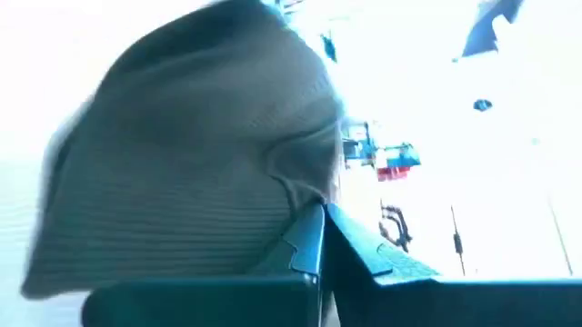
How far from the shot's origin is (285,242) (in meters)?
0.07

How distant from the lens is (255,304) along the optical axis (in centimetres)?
3.6

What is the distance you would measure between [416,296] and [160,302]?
0.109 feet

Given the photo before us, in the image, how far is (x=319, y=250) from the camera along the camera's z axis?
0.230ft

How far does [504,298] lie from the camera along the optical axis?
0.04 metres

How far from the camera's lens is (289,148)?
0.458 ft

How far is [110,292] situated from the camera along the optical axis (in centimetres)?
3.6

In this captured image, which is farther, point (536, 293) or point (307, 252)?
point (307, 252)

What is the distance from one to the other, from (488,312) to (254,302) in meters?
0.03

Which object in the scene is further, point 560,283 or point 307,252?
point 307,252

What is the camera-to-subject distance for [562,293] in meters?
0.03

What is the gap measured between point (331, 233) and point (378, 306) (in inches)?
1.33

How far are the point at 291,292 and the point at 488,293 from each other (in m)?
0.02

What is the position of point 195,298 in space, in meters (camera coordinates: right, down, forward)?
(-0.012, 0.016, 0.035)

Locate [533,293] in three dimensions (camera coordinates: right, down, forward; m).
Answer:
(0.028, 0.015, 0.034)

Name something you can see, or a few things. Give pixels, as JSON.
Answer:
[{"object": "dark ribbed garment", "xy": [190, 155]}]

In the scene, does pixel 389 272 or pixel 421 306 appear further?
pixel 389 272

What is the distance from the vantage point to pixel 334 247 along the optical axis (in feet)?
0.28
